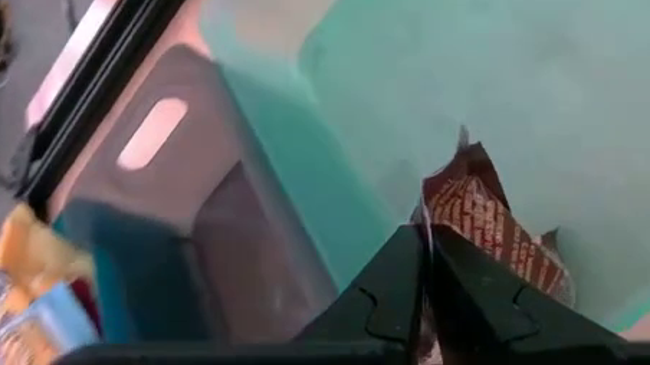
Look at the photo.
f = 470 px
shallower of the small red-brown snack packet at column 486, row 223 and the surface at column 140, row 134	the small red-brown snack packet at column 486, row 223
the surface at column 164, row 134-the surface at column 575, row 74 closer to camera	the surface at column 575, row 74
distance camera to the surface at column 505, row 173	19.5 cm
